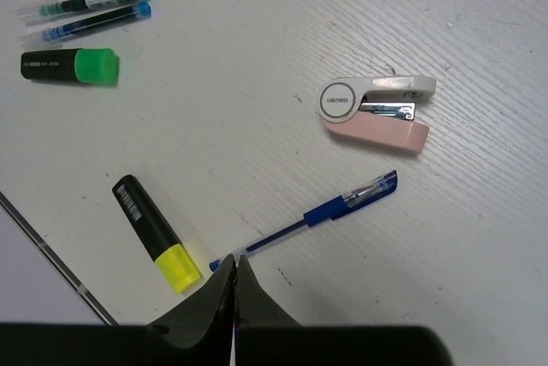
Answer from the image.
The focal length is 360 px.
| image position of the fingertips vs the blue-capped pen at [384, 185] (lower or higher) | Lower |
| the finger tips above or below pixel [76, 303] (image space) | Above |
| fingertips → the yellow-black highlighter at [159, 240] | 15.1 cm |
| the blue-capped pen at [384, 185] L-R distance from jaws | Right: 8.9 cm |
